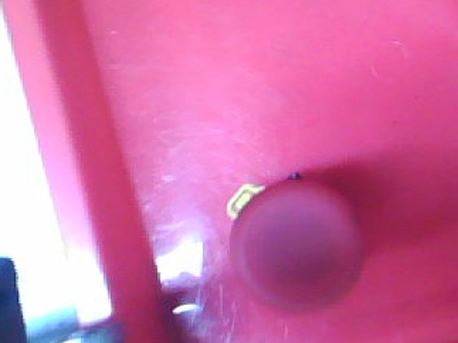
Along where the gripper points, the separation between its tips and the red plastic tray located at (426,2) is 17.6 centimeters.
To face the red plastic tray located at (426,2) head-on, the arm should shift in its camera frame up.
From the hand's current position, the red plastic tray located at (426,2) is to the right.
